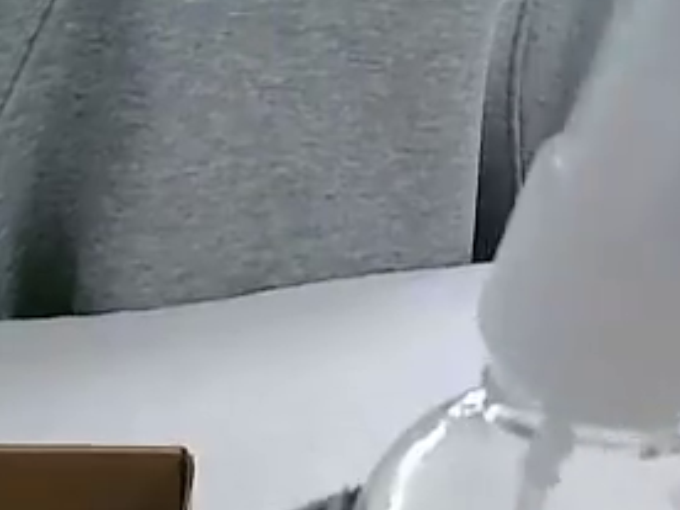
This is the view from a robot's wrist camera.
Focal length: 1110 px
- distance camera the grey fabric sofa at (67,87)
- 52.8 centimeters
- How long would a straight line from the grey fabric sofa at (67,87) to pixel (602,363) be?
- 46.1 centimeters
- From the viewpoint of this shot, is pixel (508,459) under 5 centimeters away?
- no
